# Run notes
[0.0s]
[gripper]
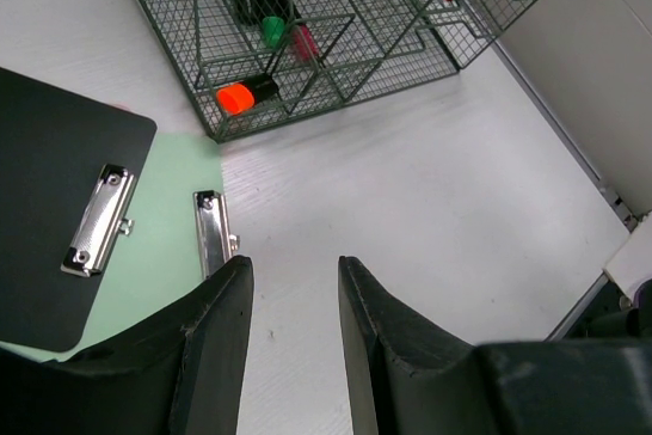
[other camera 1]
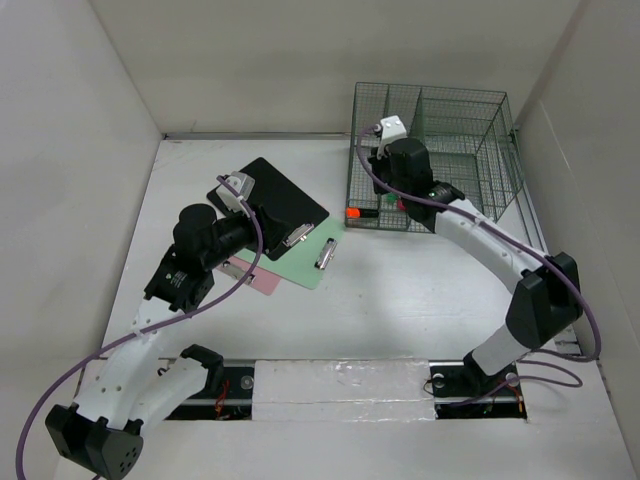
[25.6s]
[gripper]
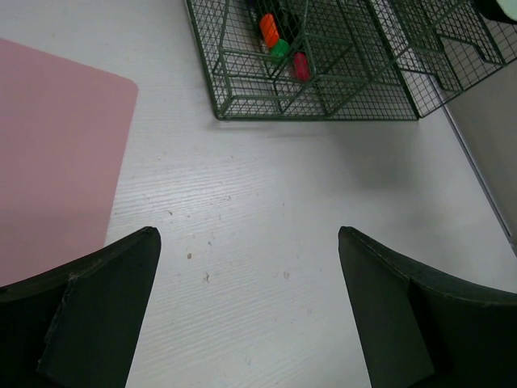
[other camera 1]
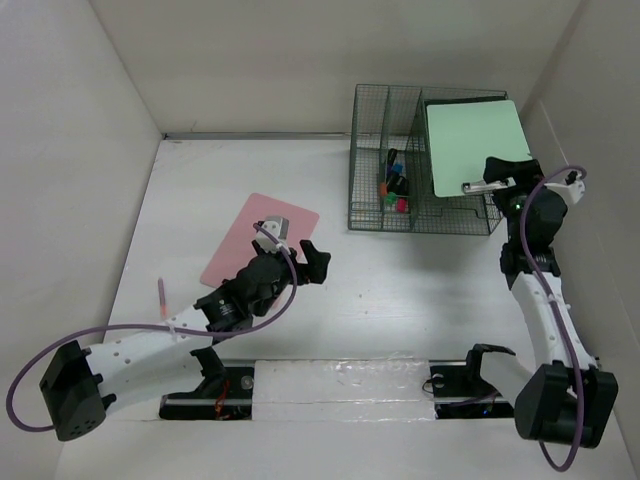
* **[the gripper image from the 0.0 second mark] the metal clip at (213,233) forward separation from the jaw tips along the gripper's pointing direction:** 169 mm
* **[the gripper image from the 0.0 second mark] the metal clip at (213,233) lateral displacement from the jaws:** left 82 mm
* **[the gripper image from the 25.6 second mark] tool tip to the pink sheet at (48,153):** 238 mm
